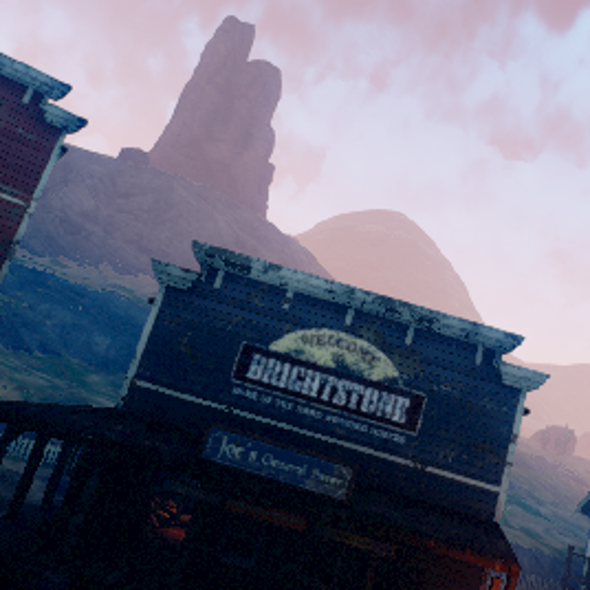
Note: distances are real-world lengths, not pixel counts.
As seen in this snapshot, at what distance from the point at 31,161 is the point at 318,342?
415 inches

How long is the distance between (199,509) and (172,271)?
6036 millimetres

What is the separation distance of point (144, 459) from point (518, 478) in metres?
62.0

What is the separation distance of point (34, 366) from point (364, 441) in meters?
36.6

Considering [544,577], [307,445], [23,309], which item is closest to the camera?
[307,445]

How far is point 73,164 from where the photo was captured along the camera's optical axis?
264ft

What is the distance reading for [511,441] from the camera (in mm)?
18155

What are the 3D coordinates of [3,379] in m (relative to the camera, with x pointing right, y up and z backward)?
(-16.62, -4.64, -43.49)

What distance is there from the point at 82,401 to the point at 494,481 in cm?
3295

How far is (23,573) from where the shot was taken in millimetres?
15586

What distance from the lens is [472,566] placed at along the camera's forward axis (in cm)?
1770

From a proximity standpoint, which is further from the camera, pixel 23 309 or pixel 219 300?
pixel 23 309

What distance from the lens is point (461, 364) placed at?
18.6 m

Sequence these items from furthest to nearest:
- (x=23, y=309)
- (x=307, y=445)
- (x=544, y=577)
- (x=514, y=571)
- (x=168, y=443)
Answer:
(x=23, y=309) → (x=544, y=577) → (x=307, y=445) → (x=168, y=443) → (x=514, y=571)

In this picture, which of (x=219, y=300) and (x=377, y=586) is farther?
(x=219, y=300)

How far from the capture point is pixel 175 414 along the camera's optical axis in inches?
734

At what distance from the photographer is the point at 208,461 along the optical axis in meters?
16.4

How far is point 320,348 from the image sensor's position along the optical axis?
61.6ft

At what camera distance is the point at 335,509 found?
16.3 meters

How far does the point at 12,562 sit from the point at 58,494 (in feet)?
47.3

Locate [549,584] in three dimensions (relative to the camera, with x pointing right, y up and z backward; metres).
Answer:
(15.82, -17.57, -43.83)

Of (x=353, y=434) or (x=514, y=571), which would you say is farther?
(x=353, y=434)

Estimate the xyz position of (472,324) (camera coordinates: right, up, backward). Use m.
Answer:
(4.77, -0.73, -18.44)
